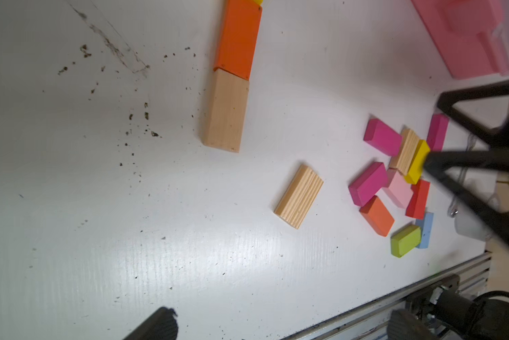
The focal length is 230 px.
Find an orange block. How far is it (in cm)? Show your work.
Position in the image: (240, 25)
Edges: (221, 31), (256, 37)
Apparent size = √((256 − 221)² + (37 − 31)²) = 36 px
Real size ≈ 2.9 cm
Depth = focal length × real size ÷ apparent size = 230 × 2.9 ÷ 36 = 18.5 cm
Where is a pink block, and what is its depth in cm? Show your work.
Position in the image: (371, 180)
Edges: (352, 199), (384, 168)
Apparent size = √((384 − 352)² + (199 − 168)²) = 45 px
Real size ≈ 6.2 cm
Depth = focal length × real size ÷ apparent size = 230 × 6.2 ÷ 45 = 31.7 cm
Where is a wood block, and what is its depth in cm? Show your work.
Position in the image: (295, 204)
Edges: (285, 221), (313, 171)
Apparent size = √((313 − 285)² + (221 − 171)²) = 57 px
Real size ≈ 6.1 cm
Depth = focal length × real size ÷ apparent size = 230 × 6.1 ÷ 57 = 24.6 cm
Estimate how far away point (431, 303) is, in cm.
43.4
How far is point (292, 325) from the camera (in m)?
0.280
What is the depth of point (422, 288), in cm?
43.4
